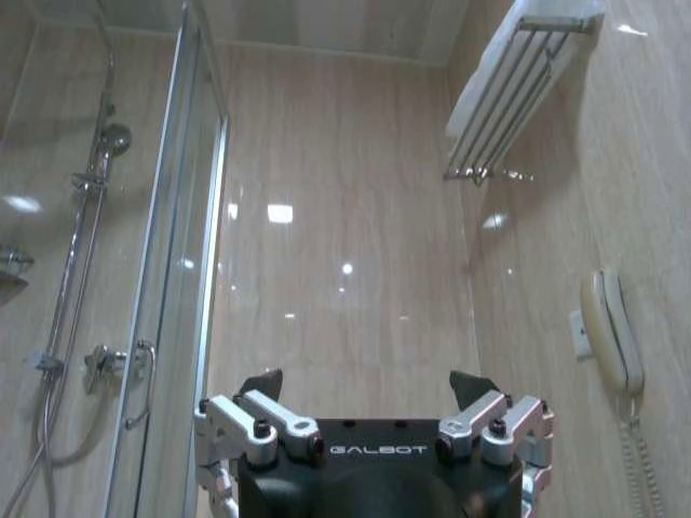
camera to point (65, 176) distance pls Roughly 1.44m.
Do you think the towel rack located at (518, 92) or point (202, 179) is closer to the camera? It's the towel rack located at (518, 92).
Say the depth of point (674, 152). Close to 0.69m.
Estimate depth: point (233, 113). Around 1.63m.
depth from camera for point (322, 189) Roughly 1.58m from the viewpoint.
